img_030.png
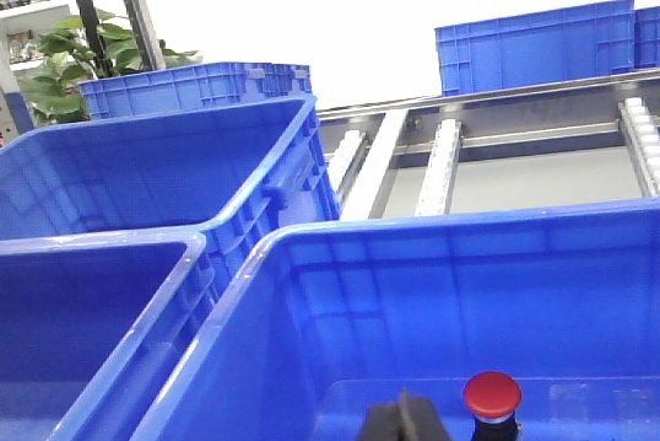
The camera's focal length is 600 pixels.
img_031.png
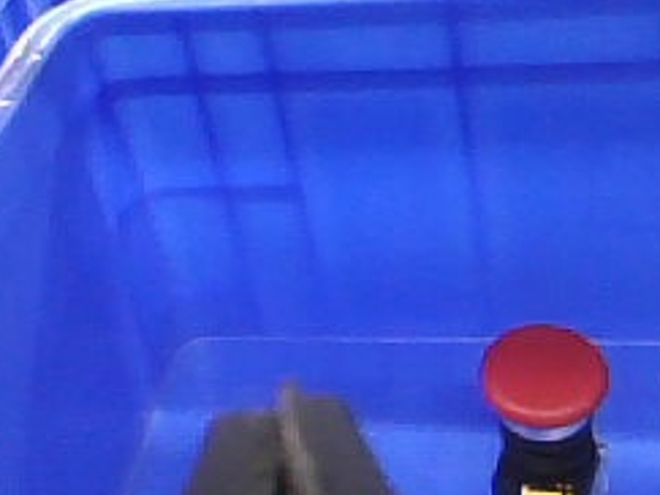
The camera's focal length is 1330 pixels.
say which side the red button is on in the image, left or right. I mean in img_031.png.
right
